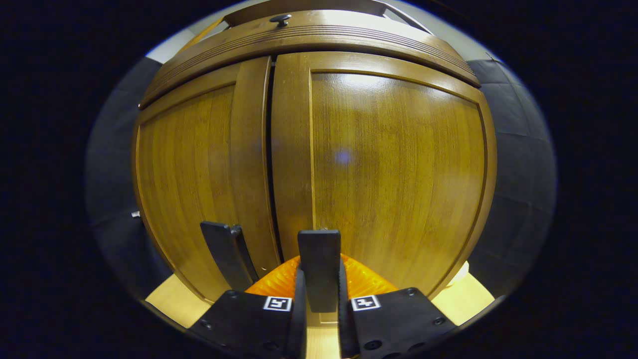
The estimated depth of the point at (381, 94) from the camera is 107 mm.
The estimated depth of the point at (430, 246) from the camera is 137 mm.
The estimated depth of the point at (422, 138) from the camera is 114 mm.
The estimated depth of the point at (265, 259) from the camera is 139 mm.
